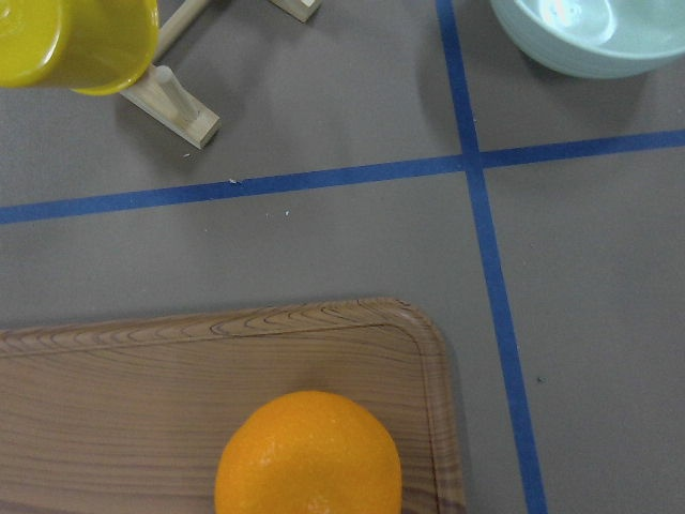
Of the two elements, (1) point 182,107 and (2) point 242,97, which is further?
(2) point 242,97

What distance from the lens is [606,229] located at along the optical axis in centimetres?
27.4

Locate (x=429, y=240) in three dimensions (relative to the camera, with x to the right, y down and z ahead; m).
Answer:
(0.048, -0.010, 0.274)

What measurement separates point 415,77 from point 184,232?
0.161 meters

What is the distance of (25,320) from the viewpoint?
0.874ft

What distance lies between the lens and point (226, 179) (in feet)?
0.924

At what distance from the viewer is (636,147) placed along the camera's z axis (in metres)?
0.284

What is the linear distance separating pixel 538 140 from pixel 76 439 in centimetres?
29.1

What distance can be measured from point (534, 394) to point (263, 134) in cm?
20.5

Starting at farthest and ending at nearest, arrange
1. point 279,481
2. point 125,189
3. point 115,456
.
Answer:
point 125,189 → point 115,456 → point 279,481

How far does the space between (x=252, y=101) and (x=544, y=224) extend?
181 mm

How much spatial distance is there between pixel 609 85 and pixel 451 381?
0.197 m

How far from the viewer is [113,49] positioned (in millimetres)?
215

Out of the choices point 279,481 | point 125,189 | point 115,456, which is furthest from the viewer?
point 125,189

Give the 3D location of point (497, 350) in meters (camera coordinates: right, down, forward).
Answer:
(0.081, 0.048, 0.262)

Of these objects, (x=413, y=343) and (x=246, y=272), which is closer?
(x=413, y=343)

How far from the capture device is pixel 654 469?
25.0cm

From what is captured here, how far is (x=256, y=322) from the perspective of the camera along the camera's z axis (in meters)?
0.252

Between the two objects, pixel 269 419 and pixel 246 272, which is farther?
pixel 246 272

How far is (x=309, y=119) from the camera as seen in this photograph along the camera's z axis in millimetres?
288

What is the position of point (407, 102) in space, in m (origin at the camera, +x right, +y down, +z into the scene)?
(0.038, -0.091, 0.290)

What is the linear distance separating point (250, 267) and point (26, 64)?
5.29 inches

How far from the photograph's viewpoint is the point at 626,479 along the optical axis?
249 millimetres
